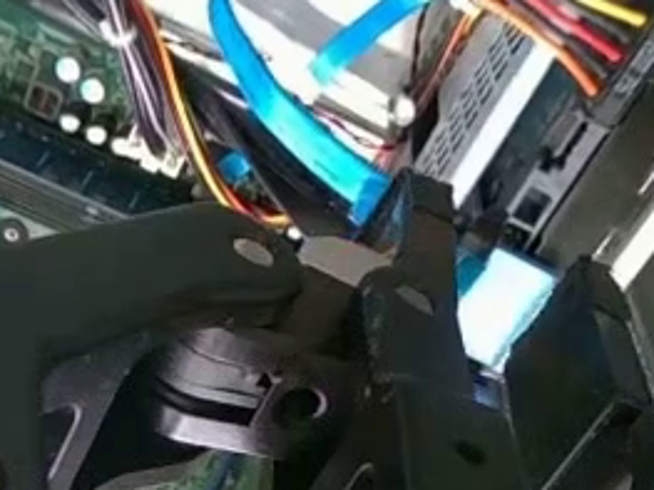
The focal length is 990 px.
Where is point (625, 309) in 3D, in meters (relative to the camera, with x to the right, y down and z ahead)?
(0.044, 0.009, 0.141)

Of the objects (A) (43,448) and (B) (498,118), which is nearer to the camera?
(A) (43,448)

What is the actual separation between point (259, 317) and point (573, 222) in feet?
0.366

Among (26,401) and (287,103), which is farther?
(287,103)

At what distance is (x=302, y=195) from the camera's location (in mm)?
289

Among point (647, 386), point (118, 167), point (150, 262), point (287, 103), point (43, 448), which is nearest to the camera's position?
point (43, 448)

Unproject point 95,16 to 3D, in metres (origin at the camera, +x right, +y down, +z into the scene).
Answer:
(-0.061, -0.061, 0.277)

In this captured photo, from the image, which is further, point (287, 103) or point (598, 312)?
point (287, 103)

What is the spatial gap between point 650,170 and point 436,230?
77mm

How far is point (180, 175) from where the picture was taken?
13.20 inches

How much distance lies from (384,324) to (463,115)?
0.423 ft

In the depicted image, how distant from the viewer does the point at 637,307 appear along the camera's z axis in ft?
1.033

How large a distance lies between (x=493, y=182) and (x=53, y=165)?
175 millimetres

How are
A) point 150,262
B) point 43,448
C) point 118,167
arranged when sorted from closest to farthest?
point 43,448 → point 150,262 → point 118,167

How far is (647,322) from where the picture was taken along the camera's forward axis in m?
0.306

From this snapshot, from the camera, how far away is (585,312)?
0.455ft

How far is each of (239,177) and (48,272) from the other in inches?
8.73

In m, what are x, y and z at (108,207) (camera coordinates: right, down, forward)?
(-0.069, -0.011, 0.328)

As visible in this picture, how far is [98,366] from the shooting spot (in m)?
0.089

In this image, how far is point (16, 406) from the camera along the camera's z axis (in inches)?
2.99

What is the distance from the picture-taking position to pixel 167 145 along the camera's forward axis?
1.011 ft

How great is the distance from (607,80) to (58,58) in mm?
210

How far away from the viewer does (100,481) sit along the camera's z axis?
0.330 feet
